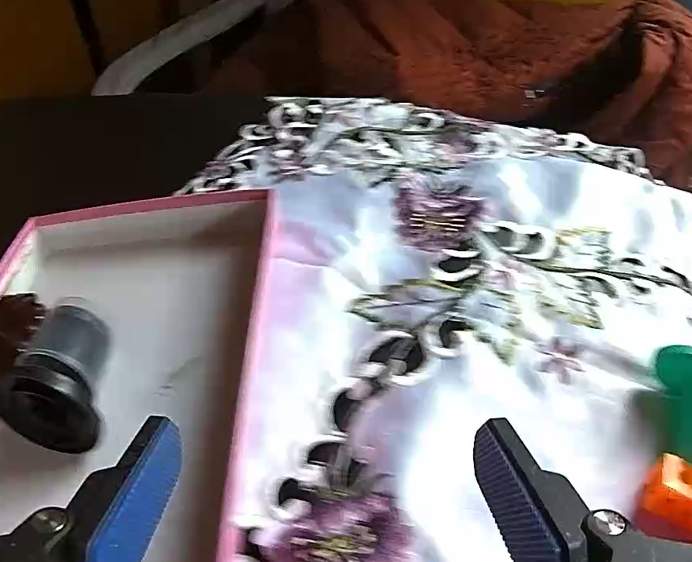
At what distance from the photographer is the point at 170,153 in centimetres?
37.8

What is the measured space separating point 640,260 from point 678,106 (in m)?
0.314

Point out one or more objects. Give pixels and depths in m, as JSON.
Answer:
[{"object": "black-and-grey cylinder", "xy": [60, 381], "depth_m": 0.174}, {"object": "flowered cloth", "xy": [526, 293], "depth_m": 0.253}, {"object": "orange block", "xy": [691, 498], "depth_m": 0.151}]

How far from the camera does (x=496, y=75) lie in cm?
52.0

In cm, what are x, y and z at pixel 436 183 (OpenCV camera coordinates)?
(6.3, -6.8, 32.7)

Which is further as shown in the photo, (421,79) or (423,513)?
(421,79)

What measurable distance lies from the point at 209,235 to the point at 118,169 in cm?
15.3

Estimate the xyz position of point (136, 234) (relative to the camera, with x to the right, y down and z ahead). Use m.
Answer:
(-0.135, -0.031, 0.290)

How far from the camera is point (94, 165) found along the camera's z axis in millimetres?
383

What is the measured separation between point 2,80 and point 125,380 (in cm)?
97.9

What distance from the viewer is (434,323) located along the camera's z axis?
0.785ft

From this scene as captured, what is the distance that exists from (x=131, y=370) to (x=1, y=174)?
34.1 cm

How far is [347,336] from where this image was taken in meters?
0.248

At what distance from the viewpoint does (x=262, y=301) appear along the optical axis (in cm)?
21.7

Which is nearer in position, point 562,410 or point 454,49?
point 562,410

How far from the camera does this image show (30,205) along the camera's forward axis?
0.354m

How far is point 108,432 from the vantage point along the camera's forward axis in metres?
0.204

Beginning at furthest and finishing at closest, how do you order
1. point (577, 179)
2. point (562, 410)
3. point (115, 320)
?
point (577, 179) > point (115, 320) > point (562, 410)
